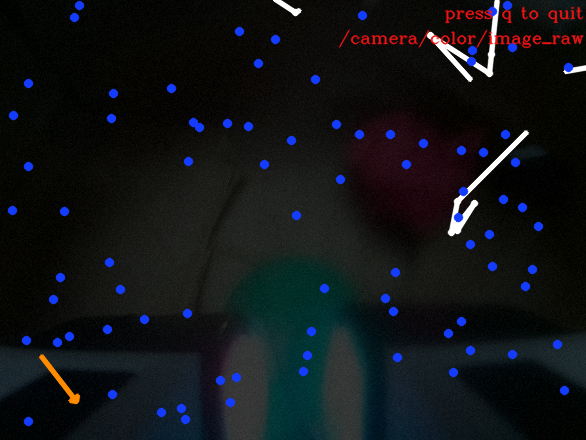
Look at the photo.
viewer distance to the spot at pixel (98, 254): 0.15 metres
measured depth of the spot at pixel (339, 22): 0.13 metres
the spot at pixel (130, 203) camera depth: 0.16 metres
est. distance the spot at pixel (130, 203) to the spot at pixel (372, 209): 0.12 metres
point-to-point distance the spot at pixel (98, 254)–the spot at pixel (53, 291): 0.03 metres
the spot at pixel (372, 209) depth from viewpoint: 0.15 metres
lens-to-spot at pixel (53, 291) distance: 0.14 metres
